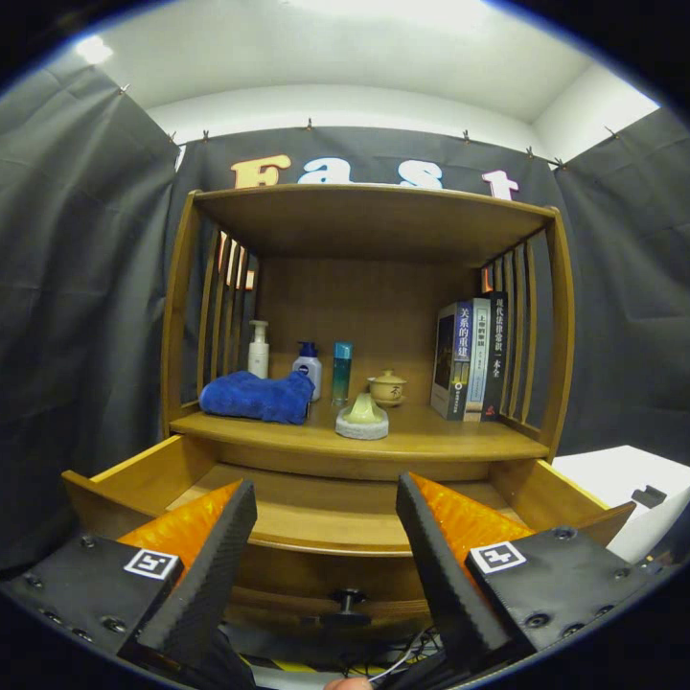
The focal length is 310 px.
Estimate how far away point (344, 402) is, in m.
0.664
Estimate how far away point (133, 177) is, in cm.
92.8
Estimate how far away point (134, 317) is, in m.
1.035
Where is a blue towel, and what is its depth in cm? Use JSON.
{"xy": [238, 396], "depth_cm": 46.0}
